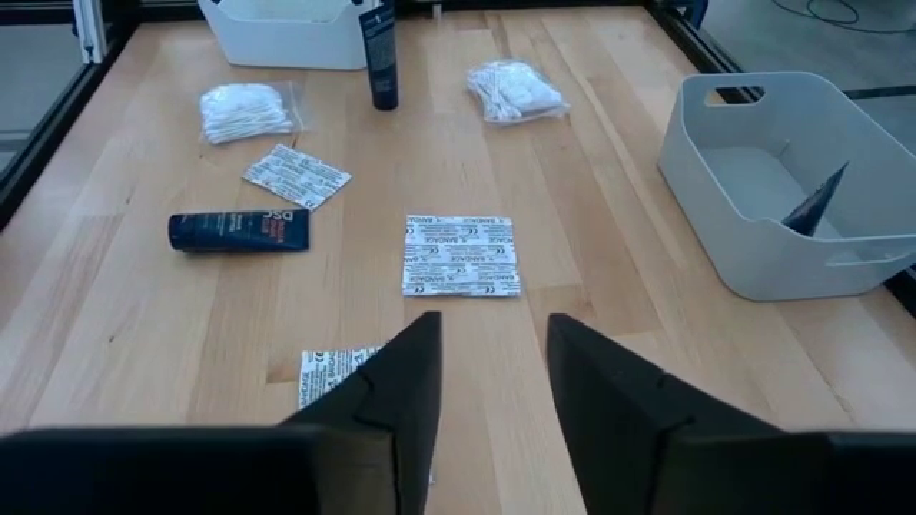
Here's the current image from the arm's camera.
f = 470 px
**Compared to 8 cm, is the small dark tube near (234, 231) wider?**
nope

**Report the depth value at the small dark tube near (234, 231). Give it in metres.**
around 0.365 m

